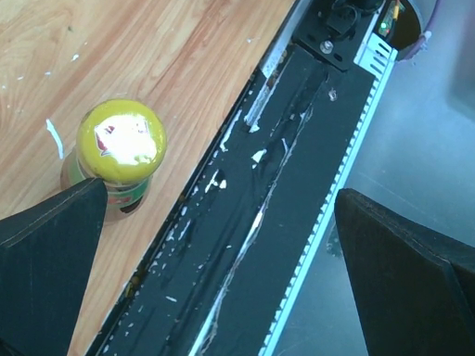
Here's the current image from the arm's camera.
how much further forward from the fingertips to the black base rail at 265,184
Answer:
about 12.7 cm
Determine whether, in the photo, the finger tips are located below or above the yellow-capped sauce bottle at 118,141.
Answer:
below
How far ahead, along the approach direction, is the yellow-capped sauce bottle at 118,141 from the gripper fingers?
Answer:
about 1.2 cm
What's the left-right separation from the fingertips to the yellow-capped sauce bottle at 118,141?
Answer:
left 3.7 cm
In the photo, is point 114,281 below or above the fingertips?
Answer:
below
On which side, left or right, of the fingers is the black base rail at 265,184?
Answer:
right
